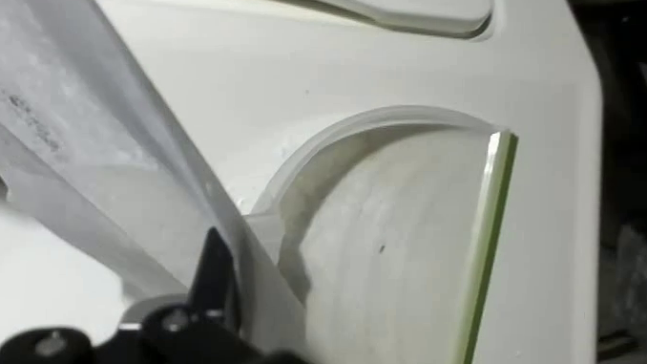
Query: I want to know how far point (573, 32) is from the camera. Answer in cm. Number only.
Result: 50.3
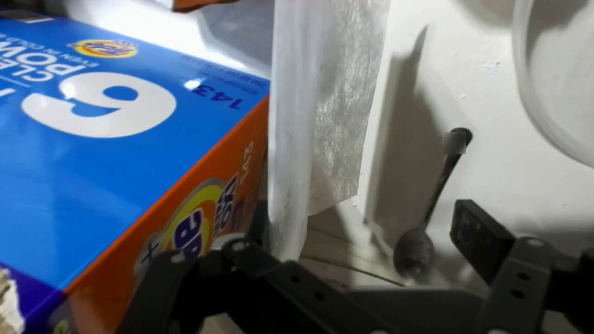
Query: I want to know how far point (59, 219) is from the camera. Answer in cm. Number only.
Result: 14.9
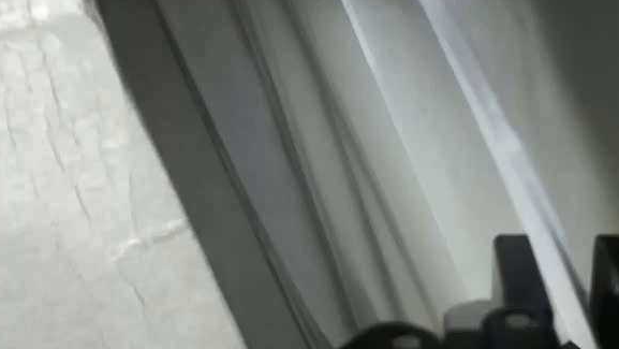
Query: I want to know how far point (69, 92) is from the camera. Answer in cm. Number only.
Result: 16.1
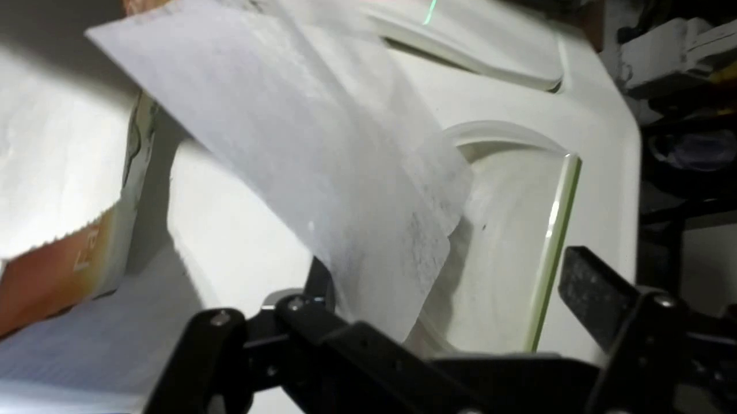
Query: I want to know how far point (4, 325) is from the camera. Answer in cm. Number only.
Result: 14.3
